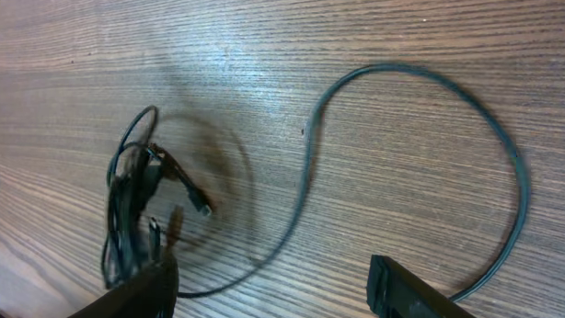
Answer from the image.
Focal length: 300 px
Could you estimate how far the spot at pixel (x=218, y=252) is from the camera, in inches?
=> 9.1 inches
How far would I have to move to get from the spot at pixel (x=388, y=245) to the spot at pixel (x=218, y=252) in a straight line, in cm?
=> 12.7 centimeters
